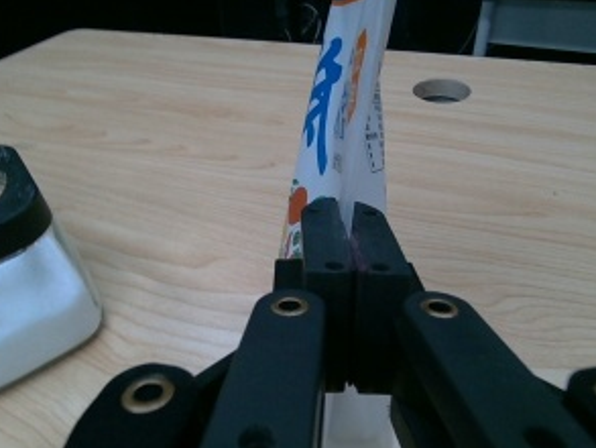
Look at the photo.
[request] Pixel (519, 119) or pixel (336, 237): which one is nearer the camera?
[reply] pixel (336, 237)
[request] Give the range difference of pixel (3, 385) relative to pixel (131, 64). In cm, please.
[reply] approximately -31.5 cm
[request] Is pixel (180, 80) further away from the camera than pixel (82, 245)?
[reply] yes
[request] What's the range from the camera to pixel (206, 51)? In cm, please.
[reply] approximately 51.6 cm
